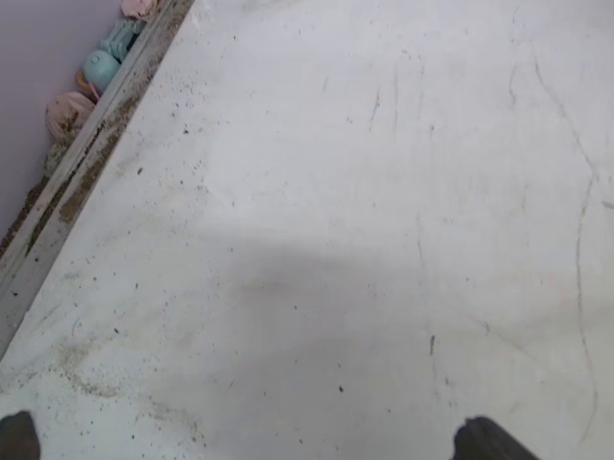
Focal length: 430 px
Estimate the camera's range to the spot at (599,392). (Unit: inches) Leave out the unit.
7.0
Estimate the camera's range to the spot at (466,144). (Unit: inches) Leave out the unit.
9.2
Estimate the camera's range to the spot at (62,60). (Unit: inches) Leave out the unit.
12.8
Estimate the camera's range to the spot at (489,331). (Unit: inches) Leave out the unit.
7.6
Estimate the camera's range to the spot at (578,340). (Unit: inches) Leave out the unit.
7.4
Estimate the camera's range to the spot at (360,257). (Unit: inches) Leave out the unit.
8.4
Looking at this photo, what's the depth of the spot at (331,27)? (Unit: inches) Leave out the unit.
11.4
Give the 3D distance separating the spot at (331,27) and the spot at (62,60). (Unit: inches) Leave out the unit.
8.6
